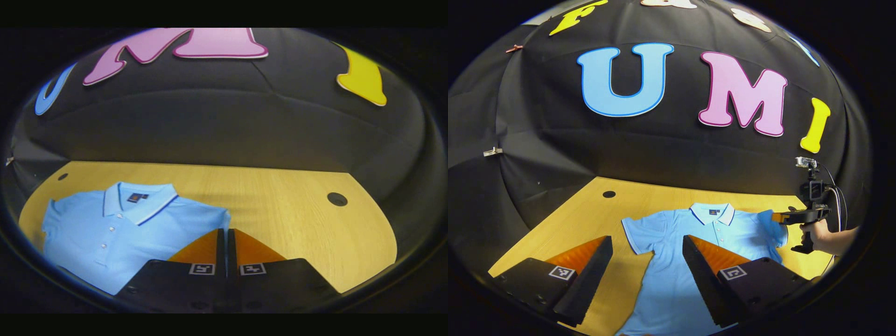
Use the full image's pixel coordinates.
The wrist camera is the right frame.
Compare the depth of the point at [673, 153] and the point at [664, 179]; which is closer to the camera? the point at [673, 153]
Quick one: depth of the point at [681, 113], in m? approx. 0.438 m
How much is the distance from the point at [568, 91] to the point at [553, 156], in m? approx. 0.322 m
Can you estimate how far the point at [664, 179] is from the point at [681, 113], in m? approx. 0.301 m
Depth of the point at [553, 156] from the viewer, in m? approx. 0.503 m
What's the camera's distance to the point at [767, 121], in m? approx. 0.426 m
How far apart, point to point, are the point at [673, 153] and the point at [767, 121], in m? approx. 0.374 m
